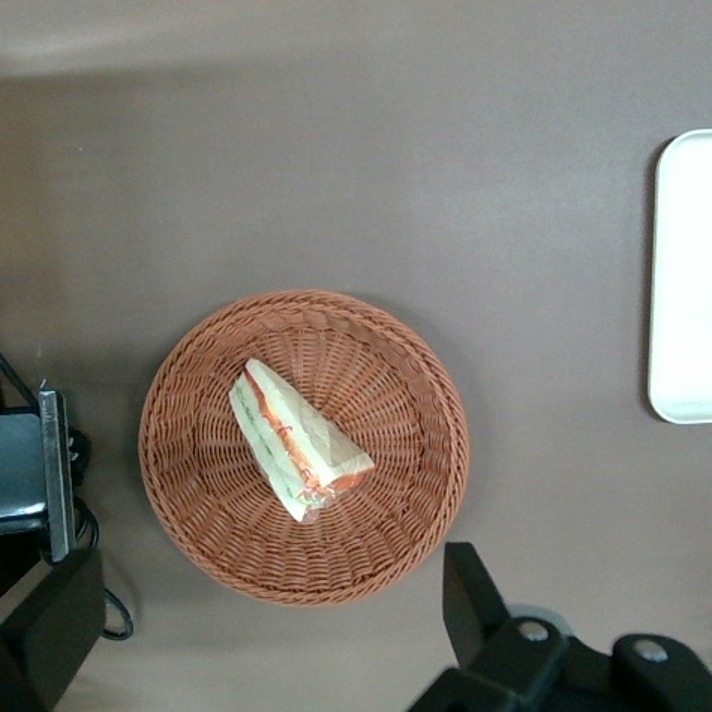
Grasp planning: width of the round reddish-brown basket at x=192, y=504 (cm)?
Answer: Around 29.2 cm, I'd say.
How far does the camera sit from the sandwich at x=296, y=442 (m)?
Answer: Somewhere near 0.464 m.
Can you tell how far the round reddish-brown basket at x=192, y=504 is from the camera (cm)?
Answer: It's about 55.1 cm away.
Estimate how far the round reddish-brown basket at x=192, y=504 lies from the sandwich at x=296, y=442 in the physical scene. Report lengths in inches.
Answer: I get 6.1 in.
